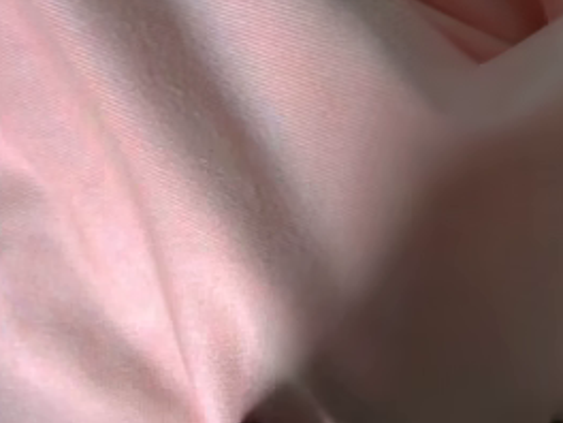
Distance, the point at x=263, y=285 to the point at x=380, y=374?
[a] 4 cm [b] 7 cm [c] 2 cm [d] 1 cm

c

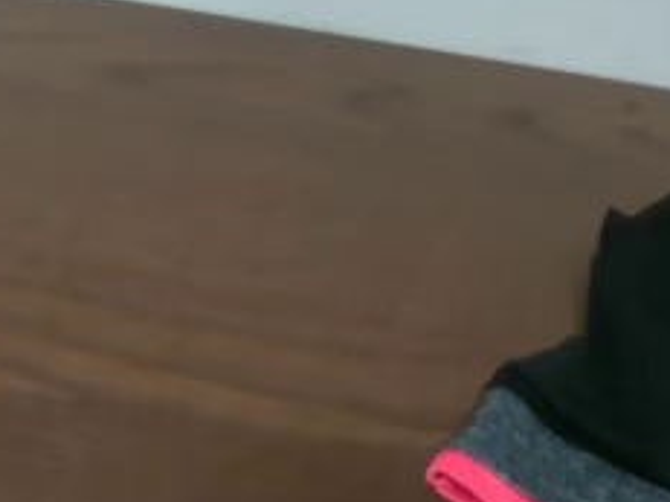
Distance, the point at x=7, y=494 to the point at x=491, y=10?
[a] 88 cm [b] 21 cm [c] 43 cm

c

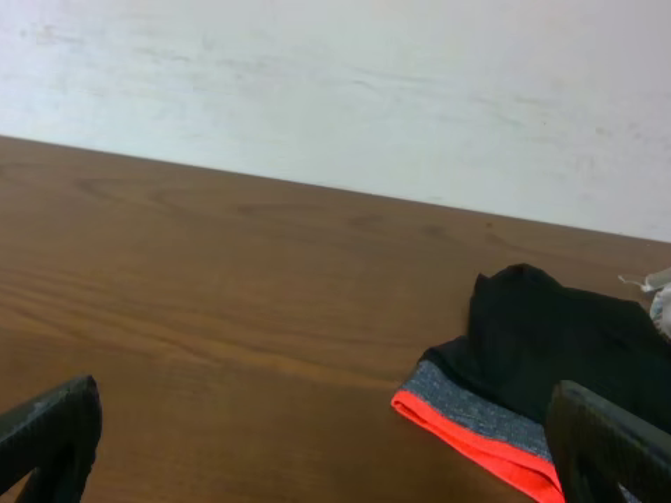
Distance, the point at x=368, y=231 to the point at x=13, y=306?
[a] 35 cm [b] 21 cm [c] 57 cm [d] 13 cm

a

